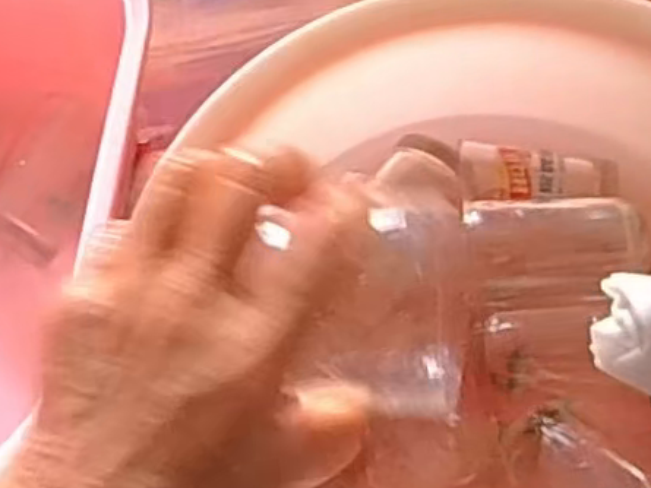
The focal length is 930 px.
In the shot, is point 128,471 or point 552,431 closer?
point 128,471

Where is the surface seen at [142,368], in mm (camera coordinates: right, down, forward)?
(-48, 33, 246)

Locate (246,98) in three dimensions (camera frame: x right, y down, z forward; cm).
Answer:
(-3.6, -6.7, 42.5)

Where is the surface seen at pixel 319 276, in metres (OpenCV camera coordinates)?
(-0.002, 0.009, 0.250)

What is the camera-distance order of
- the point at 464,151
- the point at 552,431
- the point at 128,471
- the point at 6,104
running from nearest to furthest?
the point at 128,471 < the point at 552,431 < the point at 464,151 < the point at 6,104

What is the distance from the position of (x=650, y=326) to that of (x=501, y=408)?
143 mm

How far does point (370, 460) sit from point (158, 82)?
263 mm

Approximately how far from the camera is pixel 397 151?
1.551ft

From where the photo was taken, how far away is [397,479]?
430mm

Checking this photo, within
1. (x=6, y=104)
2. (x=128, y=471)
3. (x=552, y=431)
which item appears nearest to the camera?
(x=128, y=471)

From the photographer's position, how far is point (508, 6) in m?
0.43

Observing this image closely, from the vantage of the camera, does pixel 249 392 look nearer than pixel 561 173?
Yes

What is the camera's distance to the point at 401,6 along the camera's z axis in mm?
433

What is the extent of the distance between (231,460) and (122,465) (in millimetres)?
29

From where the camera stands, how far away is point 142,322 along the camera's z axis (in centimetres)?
24.9

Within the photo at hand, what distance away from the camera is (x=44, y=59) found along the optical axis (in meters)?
0.56

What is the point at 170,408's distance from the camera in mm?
241

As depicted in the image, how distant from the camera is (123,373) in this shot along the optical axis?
0.25 meters

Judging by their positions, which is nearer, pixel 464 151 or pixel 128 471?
pixel 128 471

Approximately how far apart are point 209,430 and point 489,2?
0.27 meters

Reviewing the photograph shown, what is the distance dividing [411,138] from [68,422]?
274 millimetres

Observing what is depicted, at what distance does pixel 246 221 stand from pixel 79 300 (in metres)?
0.05

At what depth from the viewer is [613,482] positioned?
401 millimetres
